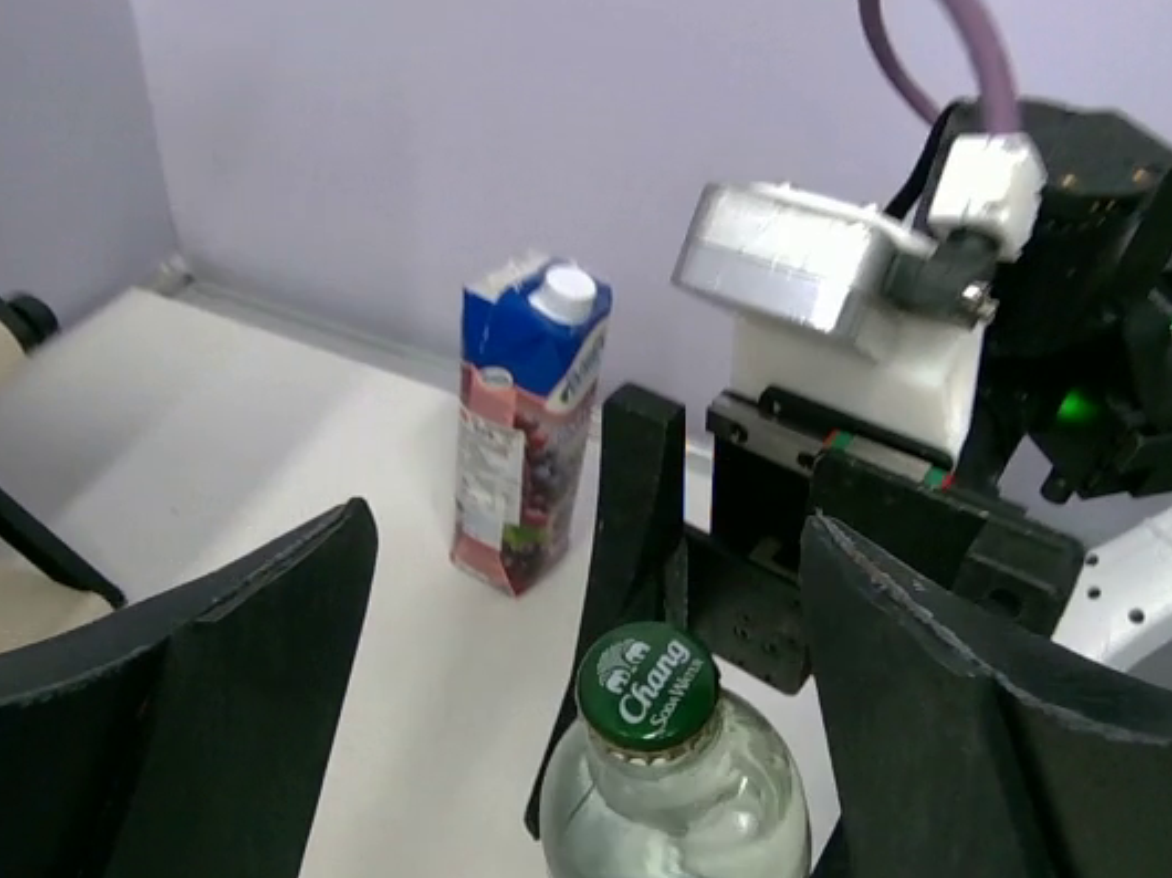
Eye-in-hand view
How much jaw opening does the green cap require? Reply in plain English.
The true width of the green cap is 1.0 inches.
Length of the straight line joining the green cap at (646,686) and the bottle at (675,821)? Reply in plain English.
The vector from the green cap at (646,686) to the bottle at (675,821) has a length of 1.2 inches.
